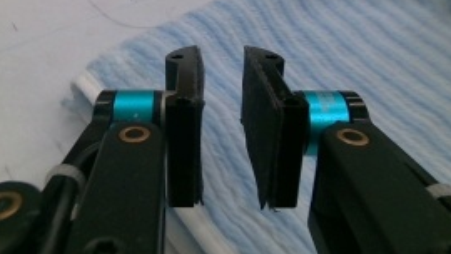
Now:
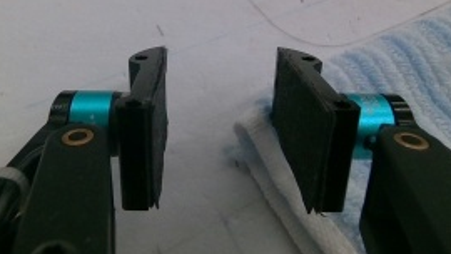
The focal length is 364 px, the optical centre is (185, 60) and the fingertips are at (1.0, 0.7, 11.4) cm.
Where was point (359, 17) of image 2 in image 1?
[174, 7]
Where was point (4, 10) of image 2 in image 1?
out of view
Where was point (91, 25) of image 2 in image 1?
out of view
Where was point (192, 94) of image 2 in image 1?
[40, 68]
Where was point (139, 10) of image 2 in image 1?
out of view
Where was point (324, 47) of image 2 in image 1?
[144, 28]
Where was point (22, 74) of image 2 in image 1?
out of view
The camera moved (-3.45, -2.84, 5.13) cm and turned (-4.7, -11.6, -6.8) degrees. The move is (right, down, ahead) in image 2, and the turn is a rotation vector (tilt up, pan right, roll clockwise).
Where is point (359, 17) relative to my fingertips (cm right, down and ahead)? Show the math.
In image 1: (174, 7)
Lens distortion: small
With the camera's turn undone = (174, 7) rotated by (4.7, 11.6, 6.8) degrees = (257, -22)
Disparity in x = 257 - 359 = -102 px
Pixels from centre = 257 - 185 = 72 px
Depth = (focal length × move right - pixels from centre × move ahead) / disparity = (364 × (-3.45) - 72 × 5.13) / (-102) = (-1255.8 - 369.36) / (-102) = -1625.16 / (-102) = 15.9 cm
Right of the camera = (x - centre x) × depth / focal length = (359 - 185) × 15.9 / 364 = 7.6 cm
Down from the camera = (y - centre y) × depth / focal length = (17 - 60) × 15.9 / 364 = -1.9 cm
From the fingertips = (right, down, depth) - fingertips = (7.6, -1.9, 15.9) - (1.0, 0.7, 11.4) = (6.6, -2.6, 4.5) cm
Would closing now pinch that exact spot? no
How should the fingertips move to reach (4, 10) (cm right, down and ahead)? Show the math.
In image 1: out of view, so can't triangulate
Depth ≈ 13.8 cm
Right of the camera = (x - centre x) × depth / focal length = (4 - 185) × 13.8 / 364 = -6.9 cm
Down from the camera = (y - centre y) × depth / focal length = (10 - 60) × 13.8 / 364 = -1.9 cm
From the fingertips = (right, down, depth) - fingertips = (-6.9, -1.9, 13.8) - (1.0, 0.7, 11.4) = (-7.9, -2.6, 2.4) cm
Would closing now pinch that exact spot? no
